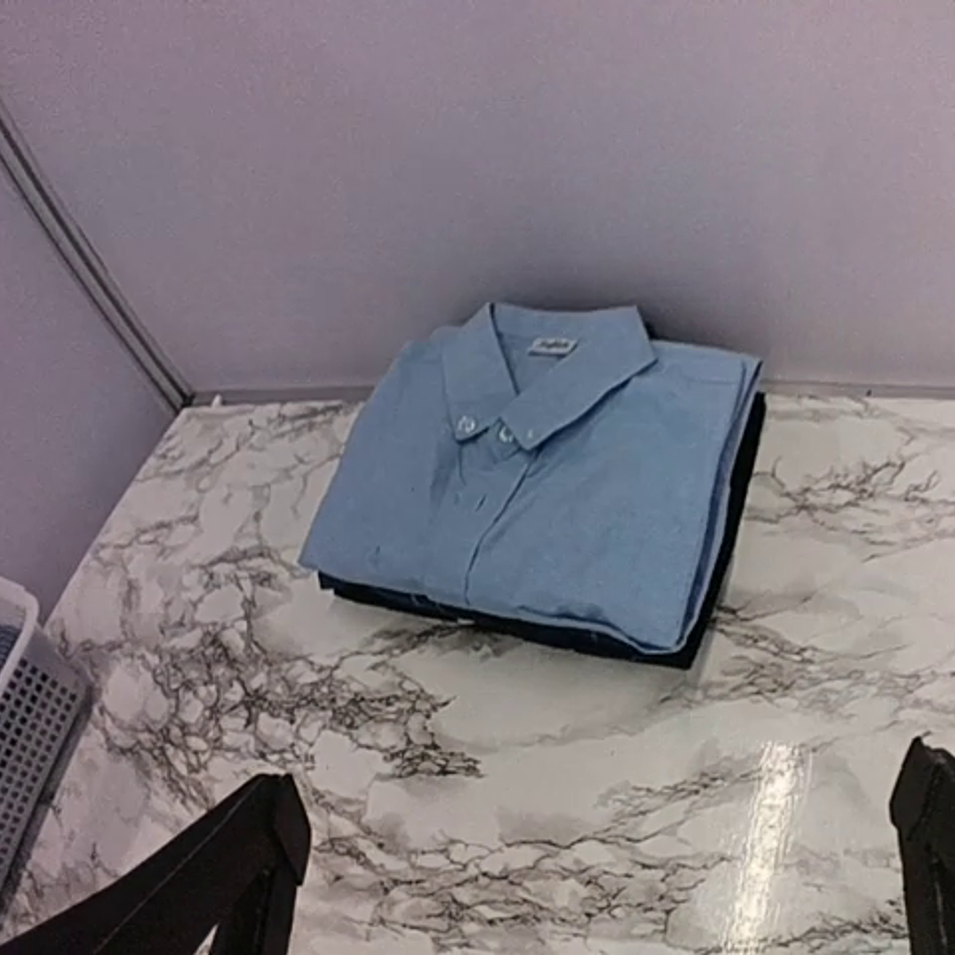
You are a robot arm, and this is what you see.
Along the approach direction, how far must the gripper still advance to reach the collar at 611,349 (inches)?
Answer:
Approximately 15.3 inches.
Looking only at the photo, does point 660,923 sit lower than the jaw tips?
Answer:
Yes.
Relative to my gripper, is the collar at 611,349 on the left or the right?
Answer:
Confirmed: right.
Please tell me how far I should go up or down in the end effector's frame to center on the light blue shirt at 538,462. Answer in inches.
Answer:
Go 3.6 inches down.
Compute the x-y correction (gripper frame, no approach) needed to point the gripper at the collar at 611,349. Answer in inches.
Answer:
It's 0.9 inches right and 1.5 inches down in the gripper's frame.
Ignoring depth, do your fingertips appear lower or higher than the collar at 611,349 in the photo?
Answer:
The fingertips are lower in the photo.
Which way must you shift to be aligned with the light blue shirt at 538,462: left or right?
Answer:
My answer: left.
